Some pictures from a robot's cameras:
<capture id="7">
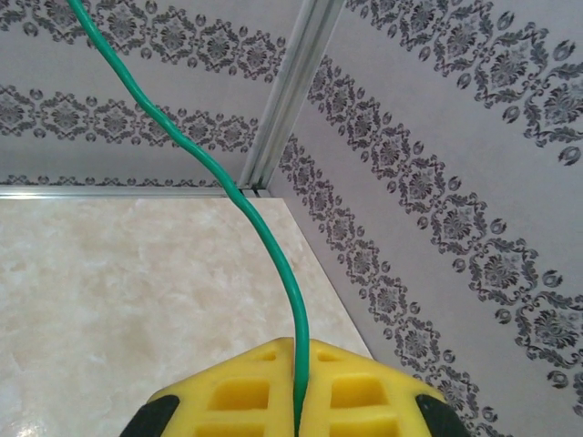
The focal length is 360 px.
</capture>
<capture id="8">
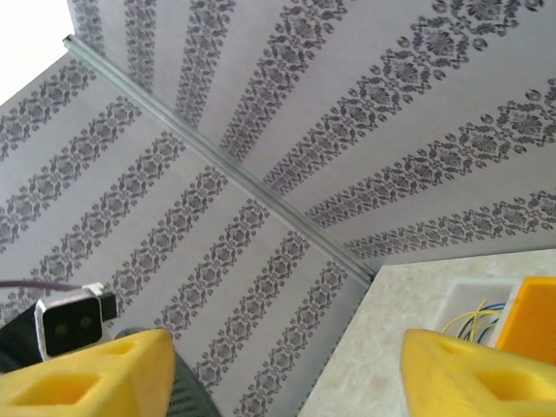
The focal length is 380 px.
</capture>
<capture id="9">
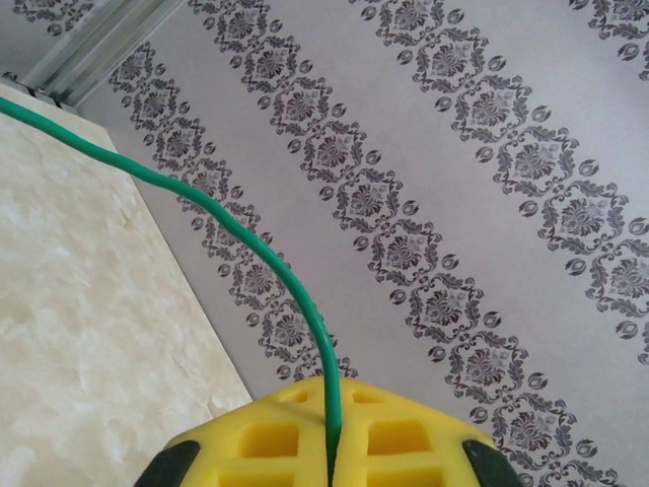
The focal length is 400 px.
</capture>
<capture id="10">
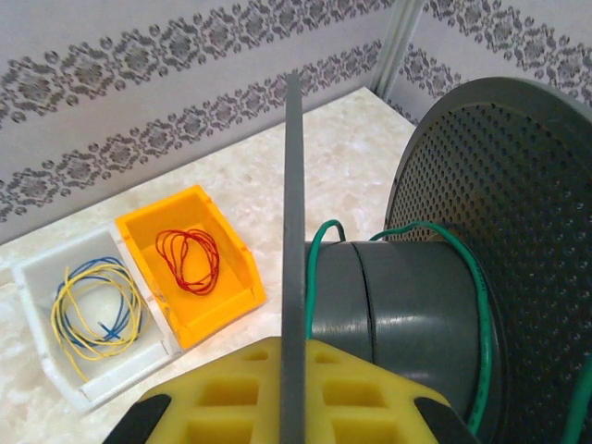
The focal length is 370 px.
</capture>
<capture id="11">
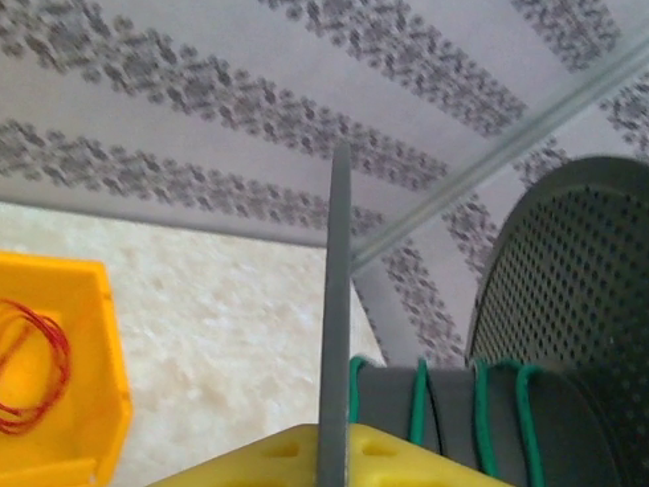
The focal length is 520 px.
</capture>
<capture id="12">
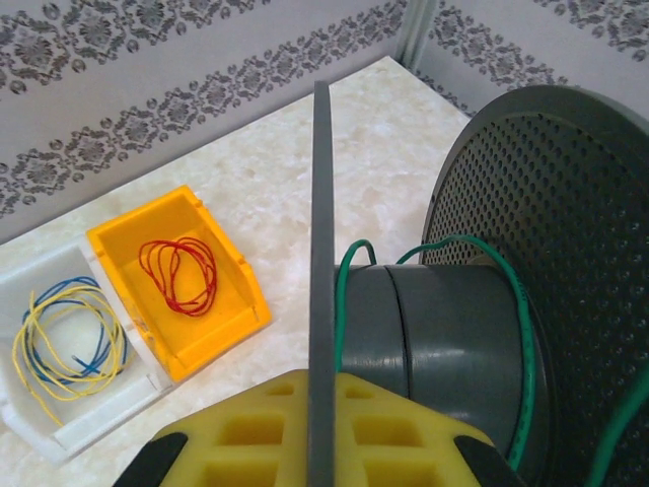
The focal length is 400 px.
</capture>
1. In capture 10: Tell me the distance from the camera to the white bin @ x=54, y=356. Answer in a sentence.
It's roughly 37 centimetres from the lens.
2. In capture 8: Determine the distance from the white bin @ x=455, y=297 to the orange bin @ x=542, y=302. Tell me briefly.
About 12 centimetres.
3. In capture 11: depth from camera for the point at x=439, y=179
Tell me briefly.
Looks like 81 centimetres.
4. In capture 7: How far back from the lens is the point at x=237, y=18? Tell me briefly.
Roughly 47 centimetres.
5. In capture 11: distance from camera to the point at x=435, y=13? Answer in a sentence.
I'd estimate 51 centimetres.
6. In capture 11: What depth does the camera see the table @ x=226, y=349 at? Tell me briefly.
Maybe 61 centimetres.
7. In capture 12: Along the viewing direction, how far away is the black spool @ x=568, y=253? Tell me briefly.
Depth: 11 centimetres.
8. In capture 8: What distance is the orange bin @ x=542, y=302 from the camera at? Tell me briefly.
43 centimetres, roughly.
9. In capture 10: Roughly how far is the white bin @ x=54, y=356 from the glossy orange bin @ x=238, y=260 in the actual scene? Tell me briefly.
approx 23 centimetres
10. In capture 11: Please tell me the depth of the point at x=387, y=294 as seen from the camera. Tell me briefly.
Maybe 89 centimetres.
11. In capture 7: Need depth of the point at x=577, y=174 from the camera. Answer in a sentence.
I'd say 27 centimetres.
